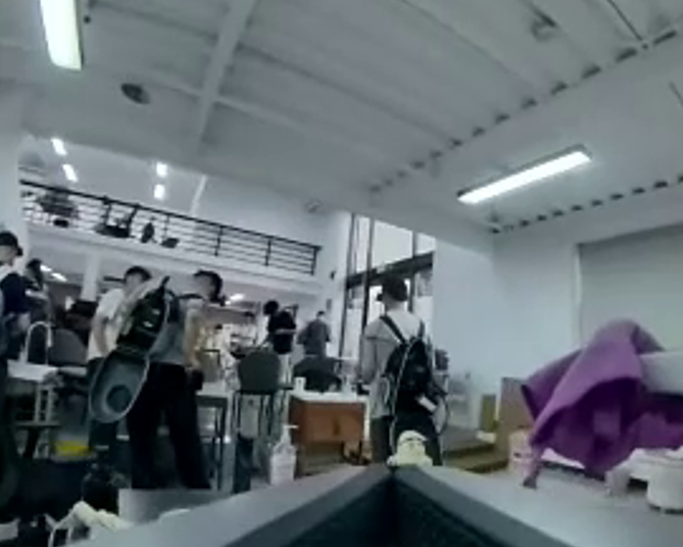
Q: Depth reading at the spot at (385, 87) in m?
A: About 2.40 m
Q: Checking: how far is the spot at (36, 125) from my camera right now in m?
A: About 2.62 m
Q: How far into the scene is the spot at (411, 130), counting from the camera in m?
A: About 2.87 m
